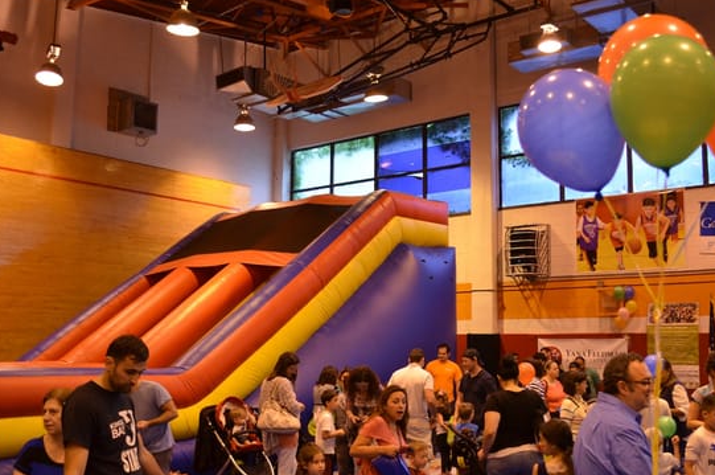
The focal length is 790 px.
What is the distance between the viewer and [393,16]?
1502cm

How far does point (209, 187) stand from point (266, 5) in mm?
3630

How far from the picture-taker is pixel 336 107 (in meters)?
15.4

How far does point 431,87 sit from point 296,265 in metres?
7.03

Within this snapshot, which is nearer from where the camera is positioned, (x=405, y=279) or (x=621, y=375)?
(x=621, y=375)

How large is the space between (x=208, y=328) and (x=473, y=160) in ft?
22.3

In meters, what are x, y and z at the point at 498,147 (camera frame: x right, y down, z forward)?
(2.54, -1.61, 14.22)

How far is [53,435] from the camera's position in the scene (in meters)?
3.67

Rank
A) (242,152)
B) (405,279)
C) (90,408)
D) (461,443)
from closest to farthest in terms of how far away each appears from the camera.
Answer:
(90,408)
(461,443)
(405,279)
(242,152)

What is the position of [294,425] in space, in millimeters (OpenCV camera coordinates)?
(-535, 1586, 6685)

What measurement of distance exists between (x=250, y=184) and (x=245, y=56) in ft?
8.71

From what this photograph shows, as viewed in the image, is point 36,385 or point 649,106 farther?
point 36,385

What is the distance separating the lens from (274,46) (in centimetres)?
1640

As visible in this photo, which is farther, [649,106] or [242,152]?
[242,152]

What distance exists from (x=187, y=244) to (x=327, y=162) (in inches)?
222

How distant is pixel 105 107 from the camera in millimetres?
14047

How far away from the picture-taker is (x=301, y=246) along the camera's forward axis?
10.4 meters

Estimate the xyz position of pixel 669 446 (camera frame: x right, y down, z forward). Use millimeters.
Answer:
(2878, 1927, 7195)

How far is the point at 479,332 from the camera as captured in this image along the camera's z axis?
13.8m

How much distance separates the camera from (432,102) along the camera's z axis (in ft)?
49.6

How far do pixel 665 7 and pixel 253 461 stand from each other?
9836mm

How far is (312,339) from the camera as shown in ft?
29.6

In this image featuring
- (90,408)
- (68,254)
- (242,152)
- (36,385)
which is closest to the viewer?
(90,408)
